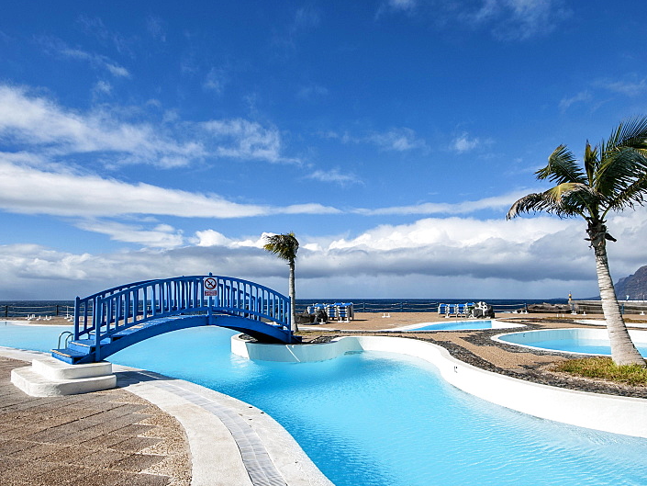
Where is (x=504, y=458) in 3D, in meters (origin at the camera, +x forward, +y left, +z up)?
(6.20, -2.79, -3.33)

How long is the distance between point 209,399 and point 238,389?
12.4ft

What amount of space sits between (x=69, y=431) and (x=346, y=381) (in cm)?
742

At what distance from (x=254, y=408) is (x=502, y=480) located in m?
3.87

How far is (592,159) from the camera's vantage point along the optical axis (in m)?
9.77

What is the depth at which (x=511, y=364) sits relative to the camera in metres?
10.9

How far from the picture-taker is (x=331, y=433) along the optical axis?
24.9 feet

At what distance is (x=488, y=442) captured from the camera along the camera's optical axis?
685cm

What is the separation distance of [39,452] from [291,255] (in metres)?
14.4

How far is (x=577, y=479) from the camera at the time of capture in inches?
216

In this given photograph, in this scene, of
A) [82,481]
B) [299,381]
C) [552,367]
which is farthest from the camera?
[299,381]

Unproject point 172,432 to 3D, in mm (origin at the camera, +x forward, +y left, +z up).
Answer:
(5707, 2017, -2559)

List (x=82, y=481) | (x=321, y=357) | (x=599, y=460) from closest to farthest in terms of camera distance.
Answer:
(x=82, y=481), (x=599, y=460), (x=321, y=357)

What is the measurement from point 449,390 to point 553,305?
2920cm

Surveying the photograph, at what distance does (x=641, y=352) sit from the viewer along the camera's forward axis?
14.7 meters

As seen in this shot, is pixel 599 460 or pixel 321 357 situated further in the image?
pixel 321 357

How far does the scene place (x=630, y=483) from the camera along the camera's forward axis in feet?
17.4

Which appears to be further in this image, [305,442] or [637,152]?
[637,152]

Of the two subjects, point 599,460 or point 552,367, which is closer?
point 599,460

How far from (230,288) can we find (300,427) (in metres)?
6.86

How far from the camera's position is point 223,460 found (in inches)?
183

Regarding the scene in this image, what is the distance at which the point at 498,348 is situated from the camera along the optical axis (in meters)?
13.6

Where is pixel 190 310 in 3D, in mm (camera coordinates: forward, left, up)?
(12694, 3923, -2061)
